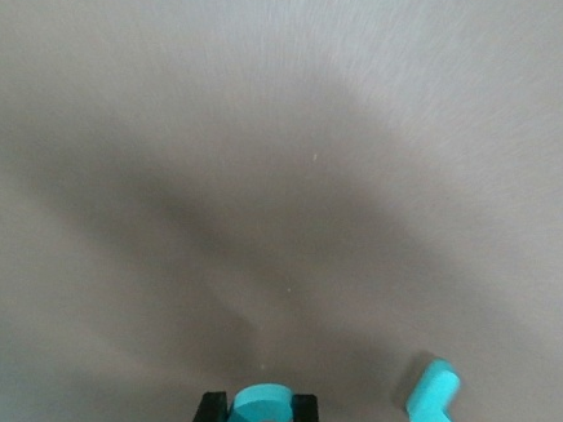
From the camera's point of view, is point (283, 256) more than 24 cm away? No.
